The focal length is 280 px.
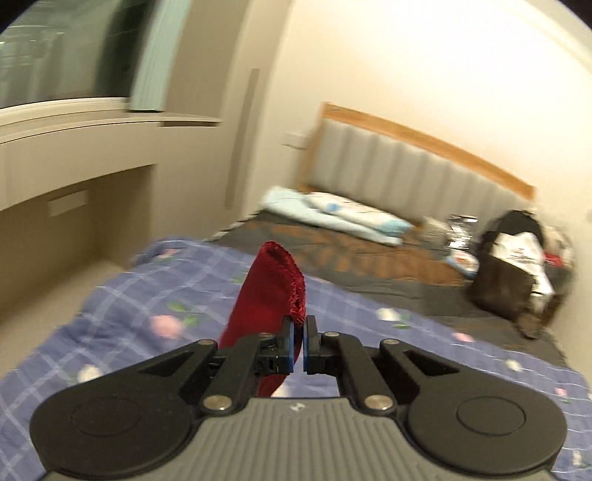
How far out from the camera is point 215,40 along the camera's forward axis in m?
1.163

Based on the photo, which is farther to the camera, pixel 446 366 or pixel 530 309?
pixel 530 309

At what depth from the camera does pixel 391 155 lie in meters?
1.465

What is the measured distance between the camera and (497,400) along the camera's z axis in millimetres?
50

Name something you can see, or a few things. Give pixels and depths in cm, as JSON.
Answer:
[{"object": "dark bag", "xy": [513, 270], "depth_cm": 81.4}, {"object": "padded headboard", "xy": [418, 178], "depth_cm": 146.0}, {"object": "quilt", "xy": [130, 307], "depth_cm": 40.4}]

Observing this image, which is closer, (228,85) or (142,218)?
(142,218)

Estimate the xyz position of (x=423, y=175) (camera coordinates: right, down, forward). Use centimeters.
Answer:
(73.3, -48.2, 144.8)

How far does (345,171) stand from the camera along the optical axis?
1.568 m

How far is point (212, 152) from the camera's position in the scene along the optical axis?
4.719 ft

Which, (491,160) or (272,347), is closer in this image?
(272,347)

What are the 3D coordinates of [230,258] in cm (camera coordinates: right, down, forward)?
(-16.4, 0.2, 64.7)

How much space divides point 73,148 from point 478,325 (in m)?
1.424

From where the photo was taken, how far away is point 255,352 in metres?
0.089

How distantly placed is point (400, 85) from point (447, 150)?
0.543 meters

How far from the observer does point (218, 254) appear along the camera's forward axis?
0.642 m

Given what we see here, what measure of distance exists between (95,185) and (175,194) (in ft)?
1.666

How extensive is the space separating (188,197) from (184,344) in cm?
115.2

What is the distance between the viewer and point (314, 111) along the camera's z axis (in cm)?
171.2
